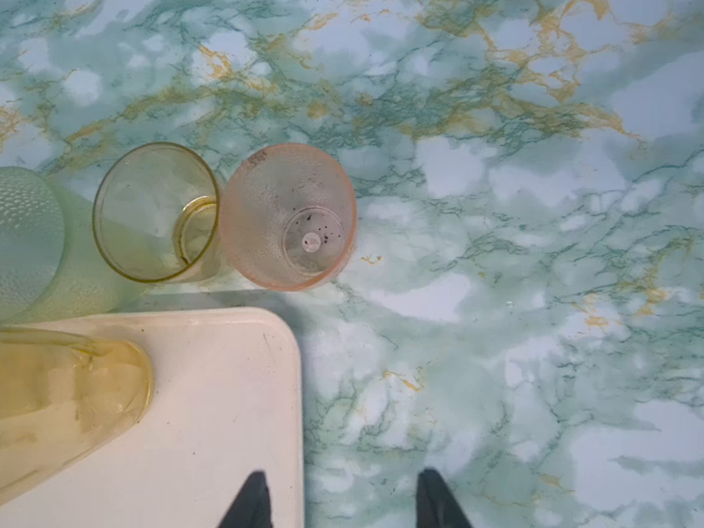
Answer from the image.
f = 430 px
Along the gripper's forward direction, how far do the fingertips have left to the cream tray located at <121, 507>? Measure in inches.
Answer:
4.7
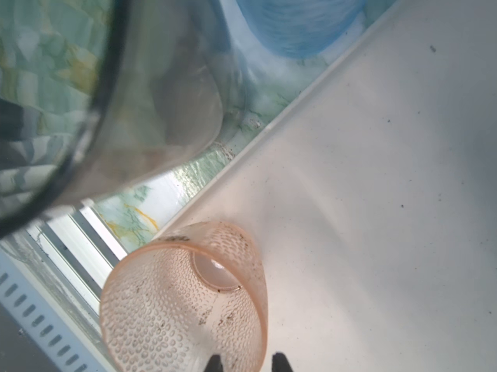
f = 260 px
Along the gripper's forward direction, how far do the fingertips have left to the tray located at <417, 195>? Measure in inches.
Answer:
3.4
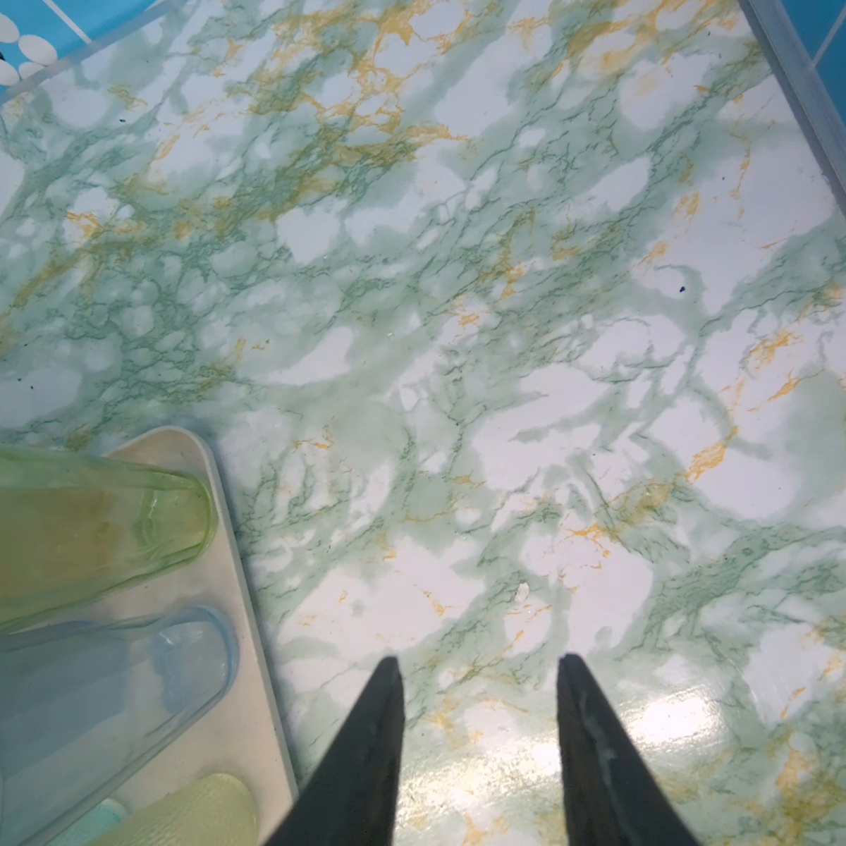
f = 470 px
Along the gripper's forward direction, how far do the fingertips have left to the tray located at <240, 621>? Measure in inches.
Answer:
5.9
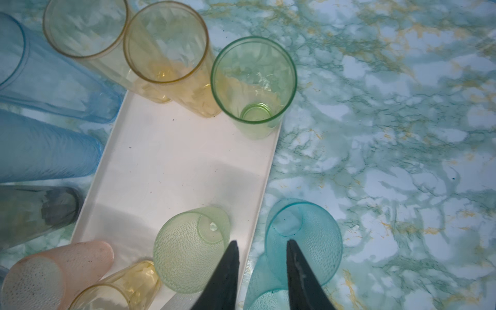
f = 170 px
Along the gripper's forward direction, how far do the fingertips have left to the teal tumbler located at <305, 241>? Measure in inches.
Answer:
2.3
